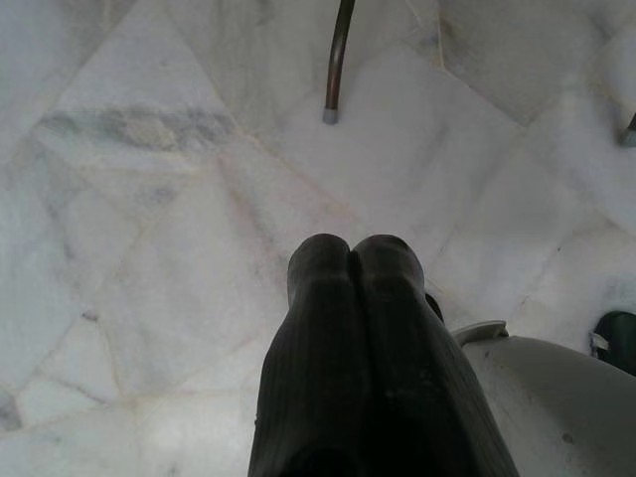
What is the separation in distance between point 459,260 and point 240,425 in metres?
0.420

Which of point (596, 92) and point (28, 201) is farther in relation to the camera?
point (28, 201)

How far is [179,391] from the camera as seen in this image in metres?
0.651

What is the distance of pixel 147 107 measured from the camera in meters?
0.689

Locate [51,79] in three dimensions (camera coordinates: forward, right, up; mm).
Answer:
(726, -477, 282)

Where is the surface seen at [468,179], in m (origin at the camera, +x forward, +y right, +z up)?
(0.612, 0.224, 0.088)

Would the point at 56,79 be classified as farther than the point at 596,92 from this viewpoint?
Yes

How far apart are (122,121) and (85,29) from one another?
19.3cm

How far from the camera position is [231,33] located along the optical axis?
67.9 cm

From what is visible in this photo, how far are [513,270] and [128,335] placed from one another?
612mm

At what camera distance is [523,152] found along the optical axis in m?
0.606

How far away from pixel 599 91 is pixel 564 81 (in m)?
0.051

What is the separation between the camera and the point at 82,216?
697 mm

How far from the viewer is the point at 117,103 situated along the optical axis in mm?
699

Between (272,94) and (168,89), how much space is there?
0.597 feet

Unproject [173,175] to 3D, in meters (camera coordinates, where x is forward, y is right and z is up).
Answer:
(0.674, -0.241, 0.104)

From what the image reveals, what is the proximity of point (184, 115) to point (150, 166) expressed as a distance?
0.333ft

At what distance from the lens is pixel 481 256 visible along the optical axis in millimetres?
603

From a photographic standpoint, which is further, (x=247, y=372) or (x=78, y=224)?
(x=78, y=224)

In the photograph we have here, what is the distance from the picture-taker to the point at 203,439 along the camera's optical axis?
2.103 feet

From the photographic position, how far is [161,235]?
26.43 inches
